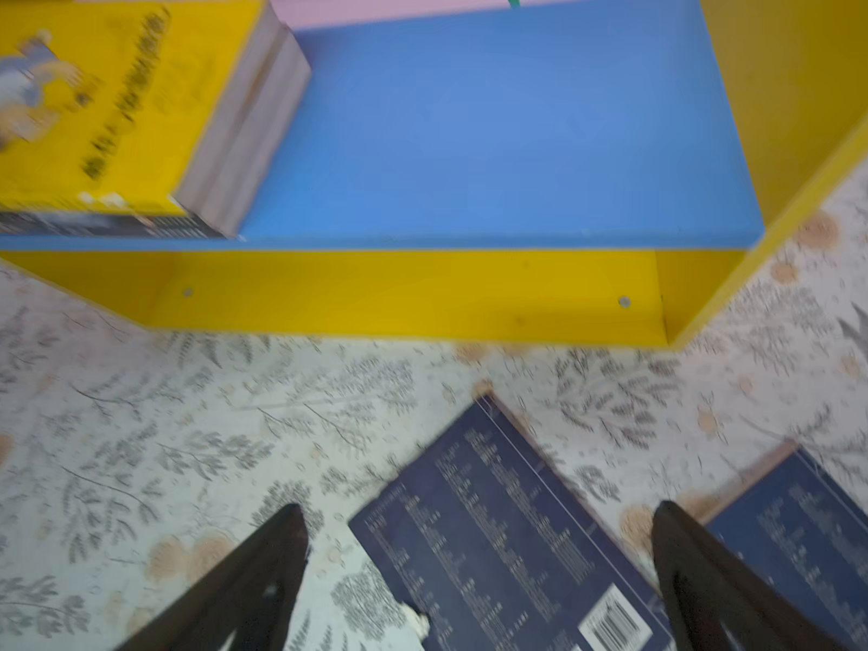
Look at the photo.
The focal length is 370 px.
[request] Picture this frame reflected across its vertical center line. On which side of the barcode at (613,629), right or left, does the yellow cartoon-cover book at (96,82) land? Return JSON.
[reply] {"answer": "right"}
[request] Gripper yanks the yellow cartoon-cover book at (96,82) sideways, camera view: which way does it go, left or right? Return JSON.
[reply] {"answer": "right"}
